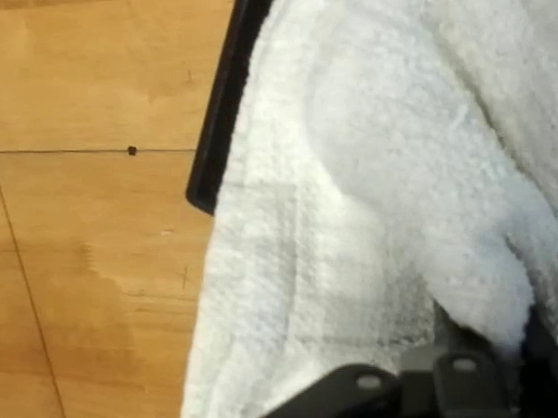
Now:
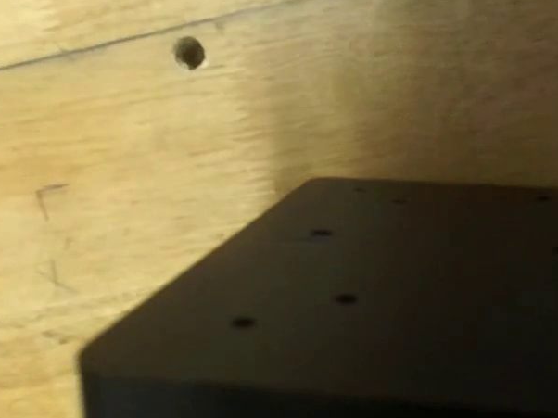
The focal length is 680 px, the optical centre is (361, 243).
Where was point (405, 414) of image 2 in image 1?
on the gripper
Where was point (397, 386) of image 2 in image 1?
on the gripper
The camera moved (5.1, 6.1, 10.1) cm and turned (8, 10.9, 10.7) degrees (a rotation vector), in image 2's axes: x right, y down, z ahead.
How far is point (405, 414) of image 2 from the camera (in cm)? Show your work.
Same point in image 1: it moves with the camera, so can't triangulate
Depth by eye ≈ 7.6 cm
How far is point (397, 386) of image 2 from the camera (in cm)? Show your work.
Same point in image 1: it moves with the camera, so can't triangulate
Depth by eye ≈ 7.9 cm
